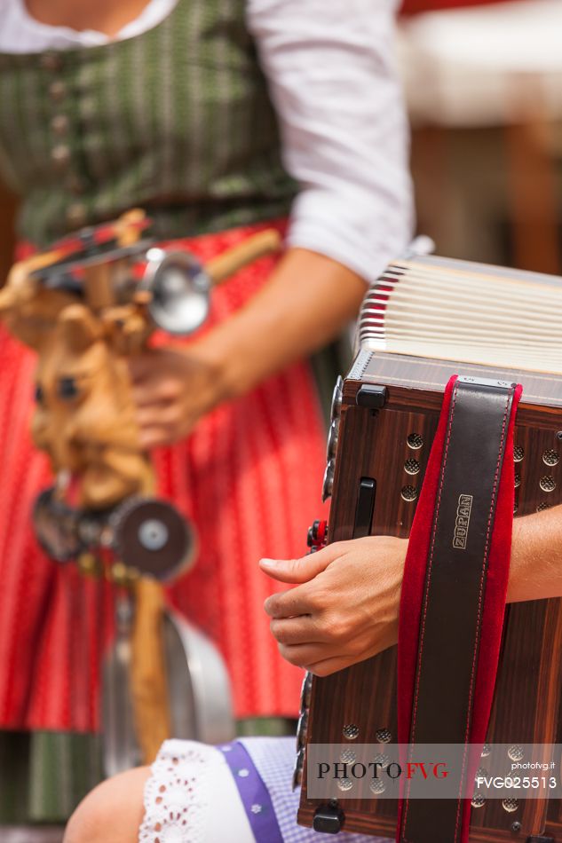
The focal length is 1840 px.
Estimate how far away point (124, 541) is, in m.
1.805
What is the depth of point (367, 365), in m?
1.310
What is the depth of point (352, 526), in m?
1.305
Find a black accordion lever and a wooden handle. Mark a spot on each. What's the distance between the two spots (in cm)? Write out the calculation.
Black accordion lever: at (365, 508), depth ~ 130.2 cm
Wooden handle: at (242, 255), depth ~ 189.2 cm
Offset in the image plane ~ 25.2 cm
Depth offset = 189.2 - 130.2 = 59.0 cm
Total distance = sqrt(offset in the image plane**2 + depth offset**2) = sqrt(25.2**2 + 59.0**2) = 64.2 cm
